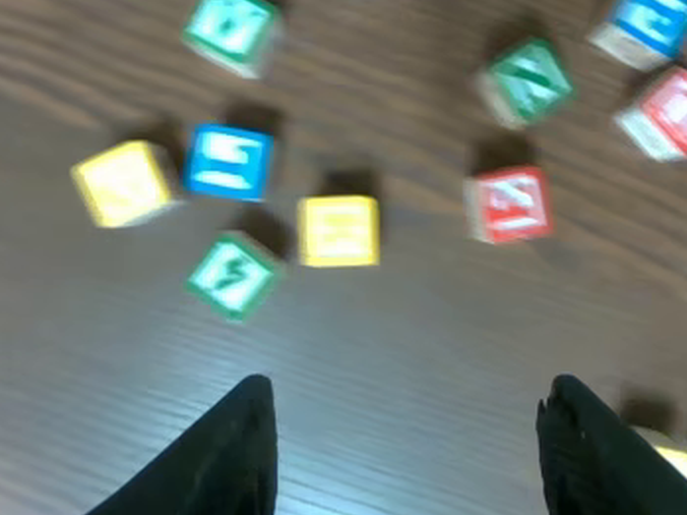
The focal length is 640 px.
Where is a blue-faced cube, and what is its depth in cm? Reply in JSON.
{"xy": [231, 150], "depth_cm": 28.2}
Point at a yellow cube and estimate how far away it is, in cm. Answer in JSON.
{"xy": [335, 217], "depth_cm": 28.4}
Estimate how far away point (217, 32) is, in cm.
28.3
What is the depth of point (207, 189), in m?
0.280
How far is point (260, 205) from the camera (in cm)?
31.1
